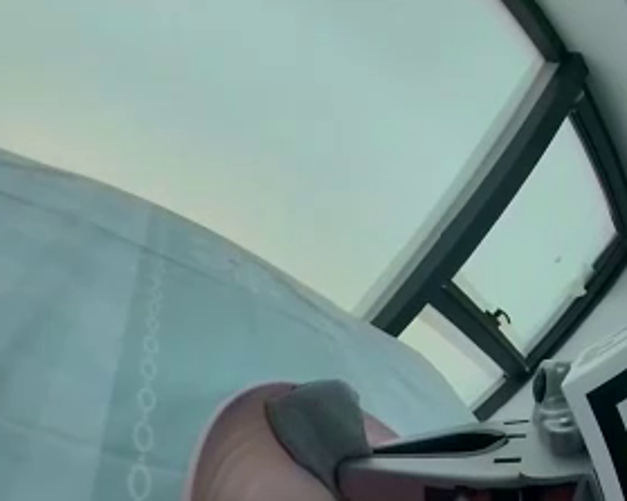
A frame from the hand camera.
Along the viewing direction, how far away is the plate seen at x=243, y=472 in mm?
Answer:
Maybe 134 millimetres.
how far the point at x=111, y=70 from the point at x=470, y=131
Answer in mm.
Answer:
~983 millimetres
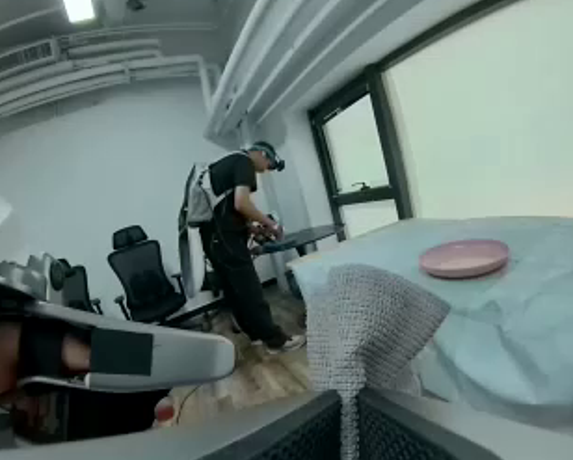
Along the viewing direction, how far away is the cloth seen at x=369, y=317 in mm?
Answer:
Maybe 105 millimetres.
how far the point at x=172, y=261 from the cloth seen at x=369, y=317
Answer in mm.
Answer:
~3292 millimetres
